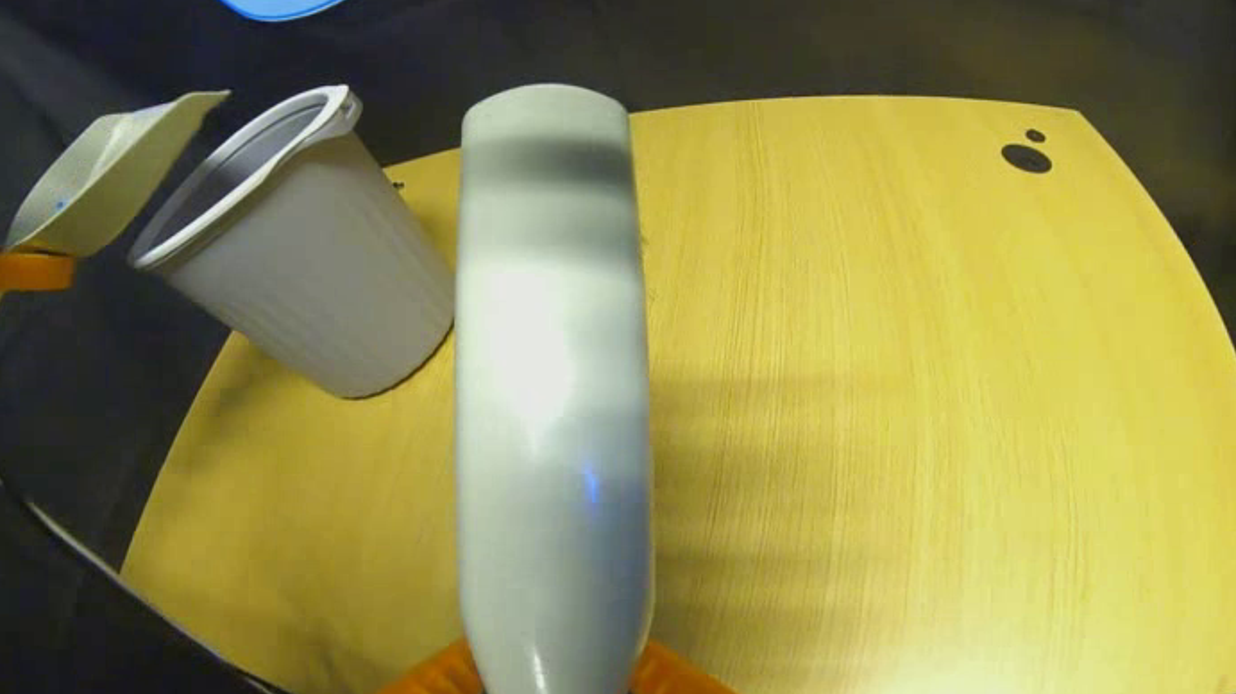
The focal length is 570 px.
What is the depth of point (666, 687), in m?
0.108
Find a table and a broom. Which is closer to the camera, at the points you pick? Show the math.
Table: at (911, 439), depth ≈ 28.1 cm
Broom: at (550, 439), depth ≈ 9.8 cm
Depths: 9.8 < 28.1
Closer: broom
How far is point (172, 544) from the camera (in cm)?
49.6
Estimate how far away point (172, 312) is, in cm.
63.9
